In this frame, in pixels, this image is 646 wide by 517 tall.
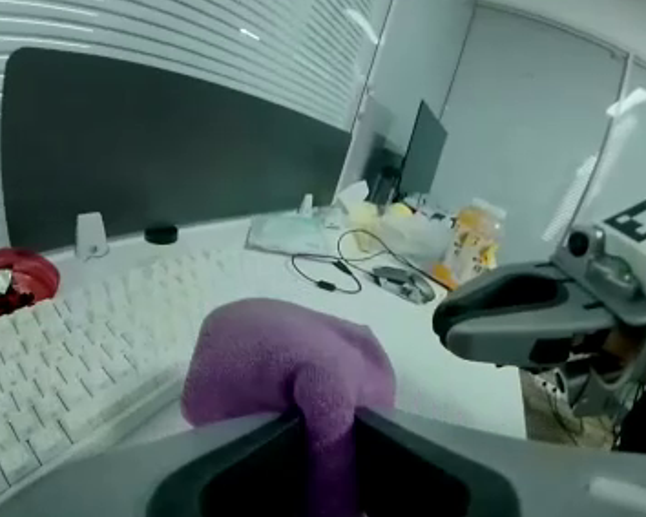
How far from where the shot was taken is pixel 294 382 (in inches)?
3.83

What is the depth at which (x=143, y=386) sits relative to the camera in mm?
163

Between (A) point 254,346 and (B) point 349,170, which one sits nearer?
(A) point 254,346

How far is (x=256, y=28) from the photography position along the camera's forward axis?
435 millimetres

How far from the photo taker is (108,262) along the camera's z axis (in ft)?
1.052

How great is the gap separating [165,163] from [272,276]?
0.239 metres

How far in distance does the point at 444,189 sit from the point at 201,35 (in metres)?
1.913

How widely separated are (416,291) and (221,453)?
44.1 centimetres

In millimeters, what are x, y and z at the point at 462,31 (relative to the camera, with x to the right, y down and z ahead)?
(908, -1510, 1431)

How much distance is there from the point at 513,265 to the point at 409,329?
0.212 meters

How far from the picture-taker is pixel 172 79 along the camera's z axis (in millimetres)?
317

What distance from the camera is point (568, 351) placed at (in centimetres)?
12.1

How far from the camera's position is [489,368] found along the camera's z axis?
13.45 inches

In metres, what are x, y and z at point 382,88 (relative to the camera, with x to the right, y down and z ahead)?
(0.220, -0.641, 0.944)

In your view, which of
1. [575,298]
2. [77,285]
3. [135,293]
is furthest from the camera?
[77,285]

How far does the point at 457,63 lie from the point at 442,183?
0.883m

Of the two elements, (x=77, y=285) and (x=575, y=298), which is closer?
(x=575, y=298)

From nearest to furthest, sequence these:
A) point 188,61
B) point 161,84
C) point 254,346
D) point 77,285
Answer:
point 254,346
point 77,285
point 161,84
point 188,61

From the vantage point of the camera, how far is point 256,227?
550 millimetres

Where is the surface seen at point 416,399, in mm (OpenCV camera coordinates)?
(99, 147, 260)

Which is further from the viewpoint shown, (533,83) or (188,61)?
(533,83)

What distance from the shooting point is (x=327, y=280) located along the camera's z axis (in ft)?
1.484

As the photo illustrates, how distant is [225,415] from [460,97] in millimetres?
2250
